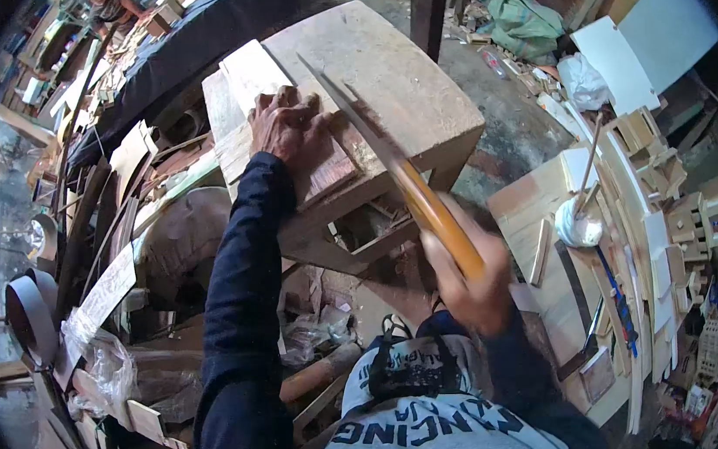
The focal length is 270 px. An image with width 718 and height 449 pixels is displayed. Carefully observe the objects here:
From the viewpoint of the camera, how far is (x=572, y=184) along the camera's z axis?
378 millimetres

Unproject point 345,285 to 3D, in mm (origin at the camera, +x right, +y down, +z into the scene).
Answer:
(-67, 302, 1315)

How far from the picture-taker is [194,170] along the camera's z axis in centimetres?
118.4

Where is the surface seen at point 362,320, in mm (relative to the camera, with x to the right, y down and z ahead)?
(15, 461, 1234)

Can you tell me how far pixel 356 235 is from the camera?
1.347 meters

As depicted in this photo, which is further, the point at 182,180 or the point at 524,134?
the point at 524,134

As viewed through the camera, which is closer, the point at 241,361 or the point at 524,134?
the point at 241,361

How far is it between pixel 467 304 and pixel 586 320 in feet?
1.229

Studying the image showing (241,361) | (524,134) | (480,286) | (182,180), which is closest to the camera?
(480,286)

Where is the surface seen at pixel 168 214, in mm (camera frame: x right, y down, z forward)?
(-902, -62, 1032)

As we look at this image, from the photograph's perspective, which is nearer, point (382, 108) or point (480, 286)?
point (480, 286)

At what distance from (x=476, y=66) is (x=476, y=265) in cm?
181.7

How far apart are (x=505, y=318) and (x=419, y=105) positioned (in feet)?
1.027

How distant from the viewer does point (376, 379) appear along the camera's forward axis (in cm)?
41.5

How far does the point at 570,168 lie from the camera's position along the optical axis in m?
0.374

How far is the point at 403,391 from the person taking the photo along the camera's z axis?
14.52 inches

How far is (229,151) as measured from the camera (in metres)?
0.362

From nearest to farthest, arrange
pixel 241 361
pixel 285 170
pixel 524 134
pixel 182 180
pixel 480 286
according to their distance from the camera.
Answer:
1. pixel 480 286
2. pixel 241 361
3. pixel 285 170
4. pixel 182 180
5. pixel 524 134

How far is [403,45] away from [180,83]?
1.578 m

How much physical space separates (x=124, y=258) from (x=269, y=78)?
582mm

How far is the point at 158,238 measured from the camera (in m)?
1.001

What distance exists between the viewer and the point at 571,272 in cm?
36.7

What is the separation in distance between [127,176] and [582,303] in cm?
132.2
